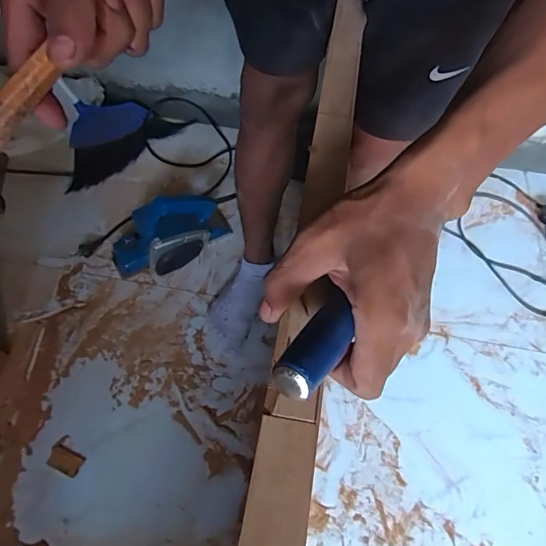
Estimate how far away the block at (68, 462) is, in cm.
76.6
